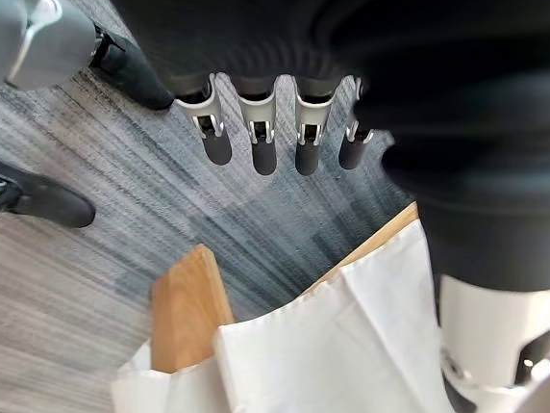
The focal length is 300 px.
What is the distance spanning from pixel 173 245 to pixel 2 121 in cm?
31.6

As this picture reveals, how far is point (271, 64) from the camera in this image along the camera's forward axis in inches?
3.21

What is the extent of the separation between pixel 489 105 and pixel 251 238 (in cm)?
62.9

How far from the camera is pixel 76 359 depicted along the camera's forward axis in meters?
0.662

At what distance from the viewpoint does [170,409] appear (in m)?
0.385

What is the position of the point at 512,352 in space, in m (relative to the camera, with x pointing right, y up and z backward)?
(0.054, -0.033, -0.065)

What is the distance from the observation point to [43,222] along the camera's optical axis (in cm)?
52.7

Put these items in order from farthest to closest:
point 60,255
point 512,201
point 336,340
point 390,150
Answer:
point 60,255 → point 336,340 → point 390,150 → point 512,201

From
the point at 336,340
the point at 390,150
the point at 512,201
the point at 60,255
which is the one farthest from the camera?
the point at 60,255

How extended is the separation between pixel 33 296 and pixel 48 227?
15.3 centimetres

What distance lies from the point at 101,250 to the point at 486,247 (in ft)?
2.093

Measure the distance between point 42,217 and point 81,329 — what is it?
10.67 inches

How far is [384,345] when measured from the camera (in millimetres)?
298

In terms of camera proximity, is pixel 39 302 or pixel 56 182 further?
pixel 39 302

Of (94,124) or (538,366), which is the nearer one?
(538,366)

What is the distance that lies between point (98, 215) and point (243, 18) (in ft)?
1.875

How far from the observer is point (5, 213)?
501mm

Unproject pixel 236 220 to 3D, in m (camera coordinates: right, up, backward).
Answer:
(-0.081, -0.031, -0.636)

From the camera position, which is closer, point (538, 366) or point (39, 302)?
point (538, 366)

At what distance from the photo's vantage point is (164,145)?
533 millimetres

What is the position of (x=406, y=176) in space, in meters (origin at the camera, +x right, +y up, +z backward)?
(0.032, 0.007, -0.072)

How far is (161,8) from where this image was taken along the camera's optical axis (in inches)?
2.61

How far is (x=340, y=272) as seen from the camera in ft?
1.223
